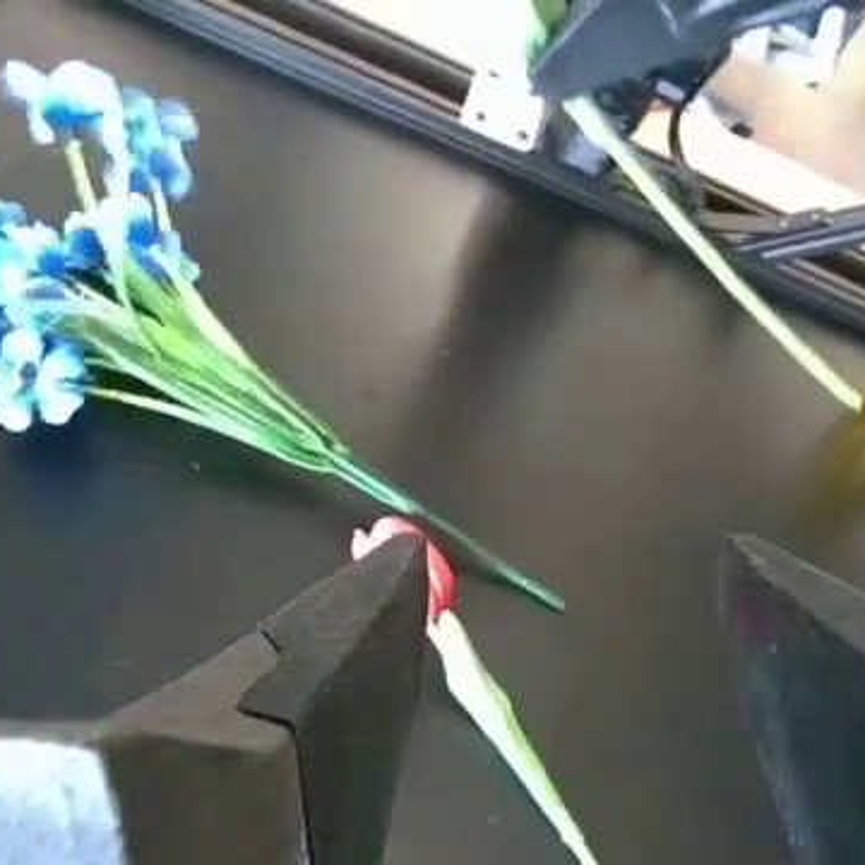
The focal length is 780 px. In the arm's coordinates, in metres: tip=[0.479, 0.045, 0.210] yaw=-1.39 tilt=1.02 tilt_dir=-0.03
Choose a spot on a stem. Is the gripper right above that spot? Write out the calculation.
Stem: pixel (388, 493)
Going straight down, the gripper lands at: (343, 840)
Offset right in the picture ≈ -0.001 m
Offset up in the picture ≈ 0.141 m
Picture right, in the arm's axes = (cos(yaw), sin(yaw)) = (cos(-1.39), sin(-1.39)) = (0.180, -0.984)
Picture up, in the arm's axes = (-sin(yaw), cos(yaw)) = (0.984, 0.180)
Move = offset right · picture right + offset up · picture up = -0.001 · (0.180, -0.984) + 0.141 · (0.984, 0.180) = (0.139, 0.026) m
Target = tip + move = (0.479, 0.045) + (0.139, 0.026) = (0.618, 0.071) m
Length of the move = √(0.139² + 0.026²) = 0.141 m
Lined up (within 0.02 m)? 0.141 ≥ 0.02, so no
